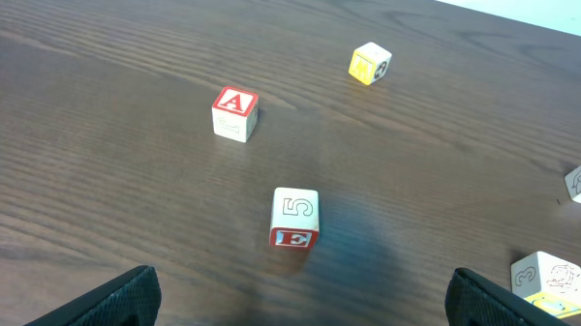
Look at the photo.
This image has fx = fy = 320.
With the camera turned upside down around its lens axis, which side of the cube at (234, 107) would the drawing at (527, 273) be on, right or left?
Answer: Left.
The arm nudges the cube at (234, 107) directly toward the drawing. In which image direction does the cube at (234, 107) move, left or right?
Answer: Right.
